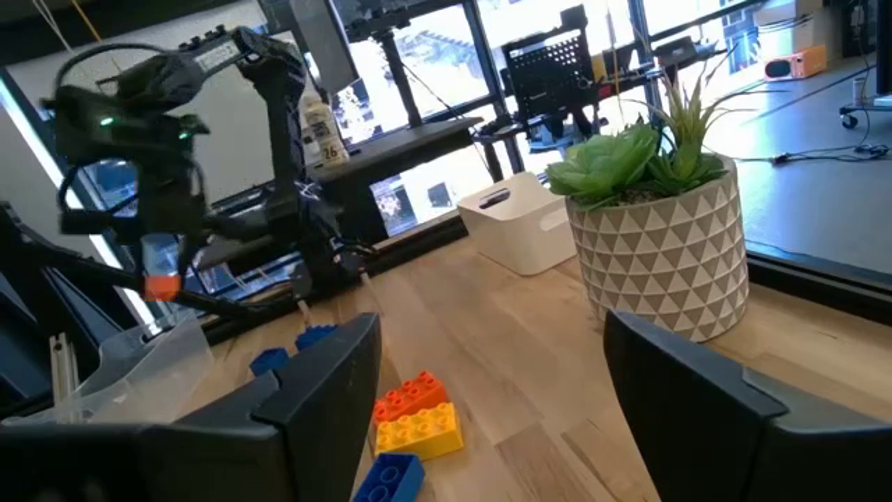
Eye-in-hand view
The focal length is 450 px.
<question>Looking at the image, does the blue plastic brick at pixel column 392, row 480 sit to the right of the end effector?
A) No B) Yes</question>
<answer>A)</answer>
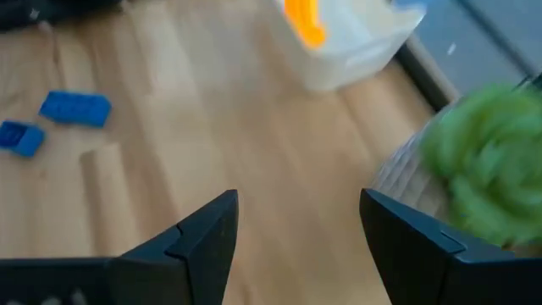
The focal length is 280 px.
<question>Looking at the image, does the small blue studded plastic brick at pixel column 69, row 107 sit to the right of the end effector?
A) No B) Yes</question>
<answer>A)</answer>
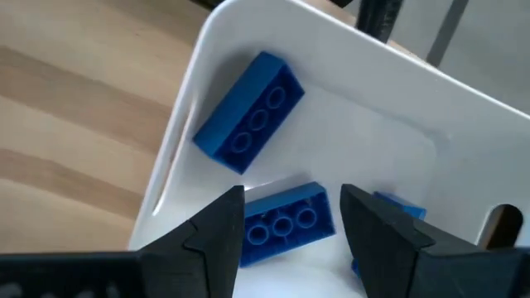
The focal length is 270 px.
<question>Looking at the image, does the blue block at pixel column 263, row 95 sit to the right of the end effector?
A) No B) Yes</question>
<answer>A)</answer>
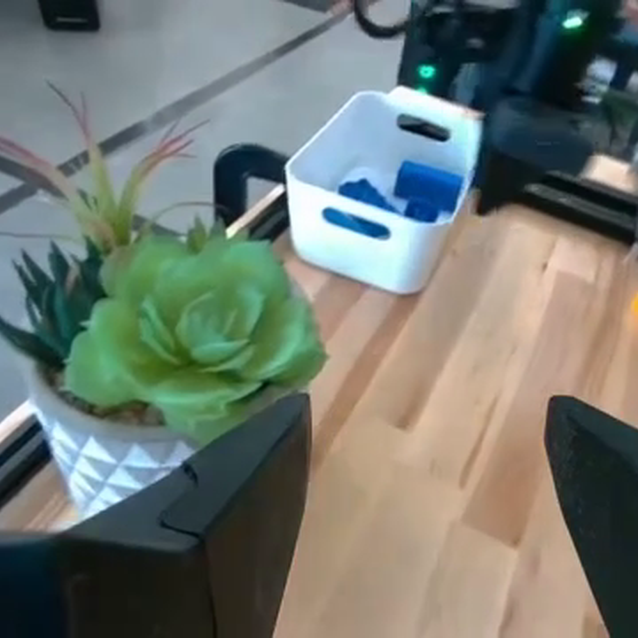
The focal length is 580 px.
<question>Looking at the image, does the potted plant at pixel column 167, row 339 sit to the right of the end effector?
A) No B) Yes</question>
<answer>A)</answer>
